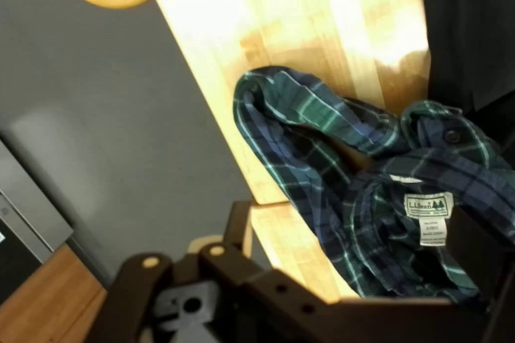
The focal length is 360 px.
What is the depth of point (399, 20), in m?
0.337
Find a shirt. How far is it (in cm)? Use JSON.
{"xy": [433, 153], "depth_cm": 29.1}
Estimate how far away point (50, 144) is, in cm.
206.7
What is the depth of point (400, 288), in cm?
36.4
